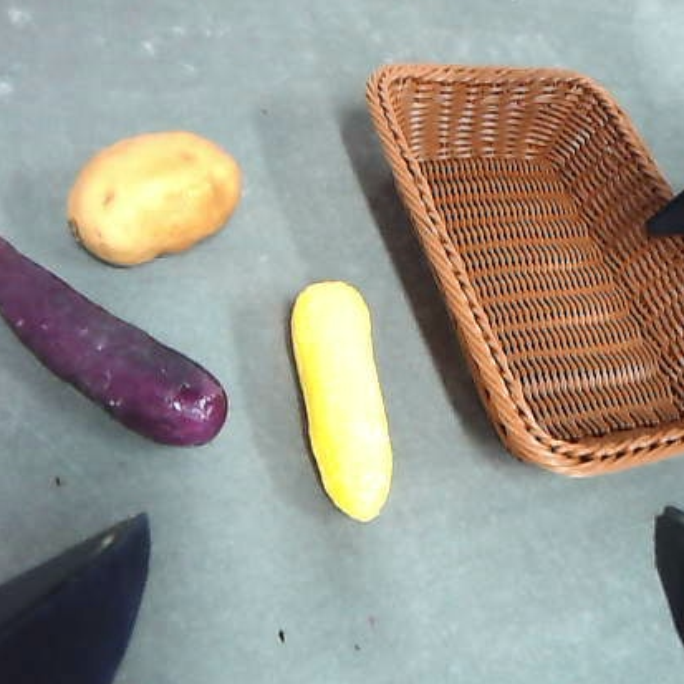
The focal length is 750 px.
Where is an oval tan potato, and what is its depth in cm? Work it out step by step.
Position in the image: (153, 196)
Edge pixels: (68, 222), (238, 167)
Size in pixels = sqrt((238 - 68)^2 + (222 - 167)^2) = 179 px
True size: about 9.4 cm
Depth = focal length * true size / size in pixels = 750 * 9.4 / 179 = 39.4 cm
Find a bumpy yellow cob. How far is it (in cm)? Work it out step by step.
Position in the image: (342, 398)
Edge pixels: (322, 281), (363, 521)
Size in pixels = sqrt((363 - 322)^2 + (521 - 281)^2) = 243 px
True size: about 13.2 cm
Depth = focal length * true size / size in pixels = 750 * 13.2 / 243 = 40.7 cm
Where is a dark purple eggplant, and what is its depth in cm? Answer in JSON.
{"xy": [86, 337], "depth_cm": 35.1}
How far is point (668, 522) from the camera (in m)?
0.128
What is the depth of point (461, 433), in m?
0.431
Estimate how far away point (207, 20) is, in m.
0.552
